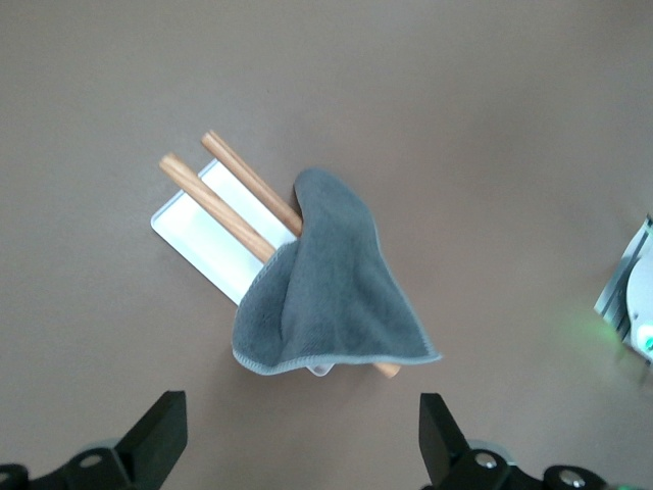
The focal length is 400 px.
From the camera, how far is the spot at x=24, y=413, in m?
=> approximately 0.341 metres
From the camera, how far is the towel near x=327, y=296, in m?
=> approximately 0.283 metres
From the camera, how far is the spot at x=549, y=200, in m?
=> approximately 0.556 metres
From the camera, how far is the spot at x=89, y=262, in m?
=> approximately 0.368 metres
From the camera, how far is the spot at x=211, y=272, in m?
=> approximately 0.400 metres
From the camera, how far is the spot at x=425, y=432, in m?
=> approximately 0.138 metres
